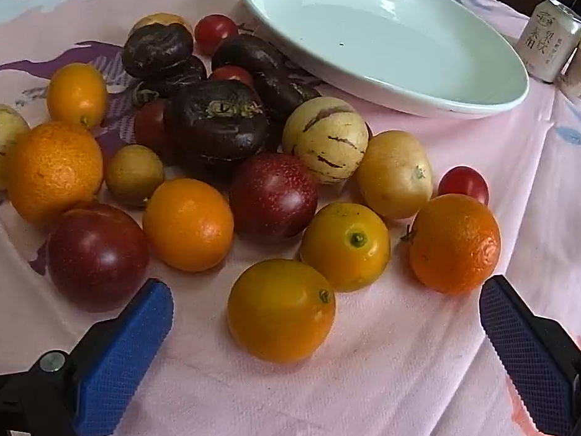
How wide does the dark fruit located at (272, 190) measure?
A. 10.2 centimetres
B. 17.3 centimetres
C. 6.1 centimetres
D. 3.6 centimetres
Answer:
D
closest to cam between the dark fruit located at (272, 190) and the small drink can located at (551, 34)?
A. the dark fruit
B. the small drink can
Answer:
A
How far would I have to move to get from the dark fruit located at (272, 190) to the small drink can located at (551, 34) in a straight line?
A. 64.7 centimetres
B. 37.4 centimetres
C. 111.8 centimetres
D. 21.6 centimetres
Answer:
B
